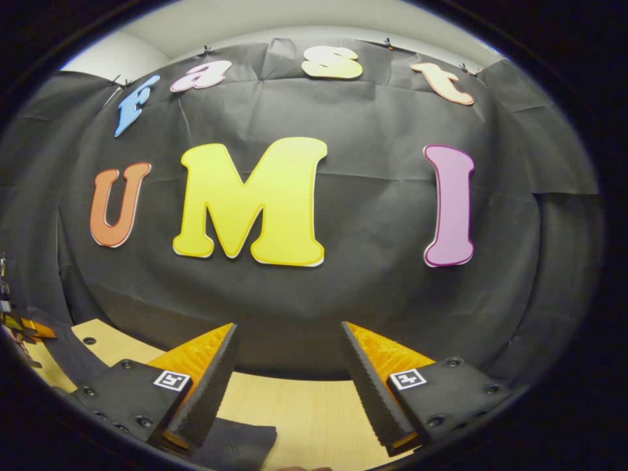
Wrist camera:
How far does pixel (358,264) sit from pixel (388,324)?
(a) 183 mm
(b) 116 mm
(a) 183 mm
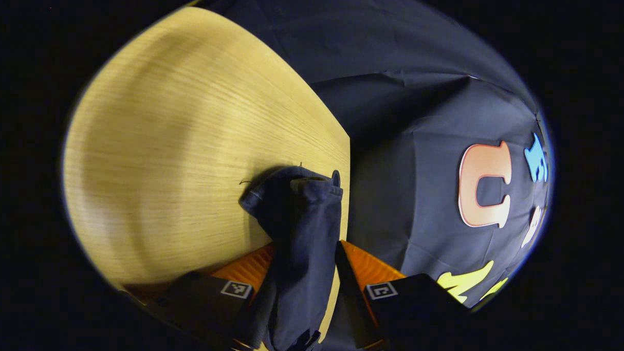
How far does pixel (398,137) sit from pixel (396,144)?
19 mm
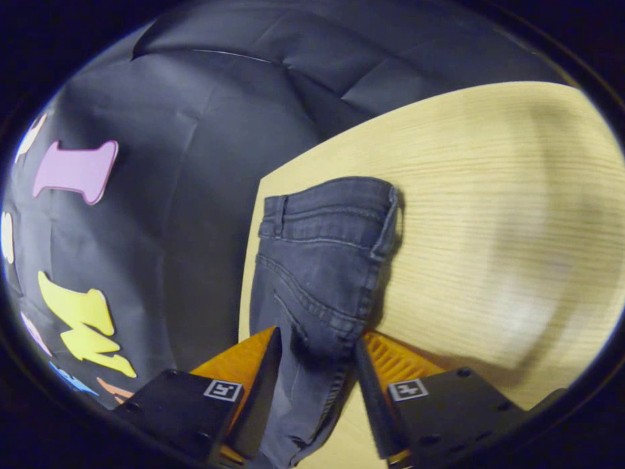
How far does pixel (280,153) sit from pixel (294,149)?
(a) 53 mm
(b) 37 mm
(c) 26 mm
(b) 37 mm
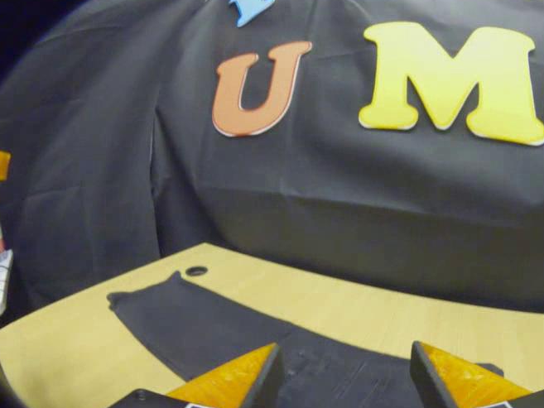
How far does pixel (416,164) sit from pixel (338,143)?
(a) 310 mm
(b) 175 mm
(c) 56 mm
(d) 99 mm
(b) 175 mm
